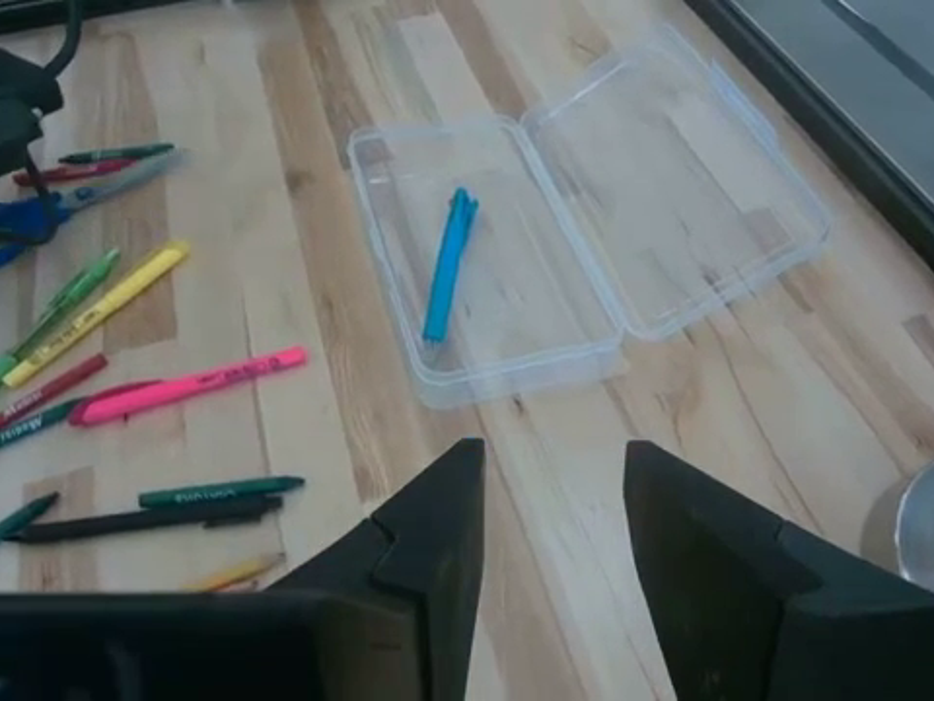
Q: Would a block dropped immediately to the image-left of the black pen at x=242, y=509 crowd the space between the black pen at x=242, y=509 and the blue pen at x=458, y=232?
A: no
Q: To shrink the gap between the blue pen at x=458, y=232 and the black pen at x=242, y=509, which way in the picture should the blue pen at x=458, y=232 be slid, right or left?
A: left
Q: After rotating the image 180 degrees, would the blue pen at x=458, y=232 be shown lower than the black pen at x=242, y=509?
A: yes
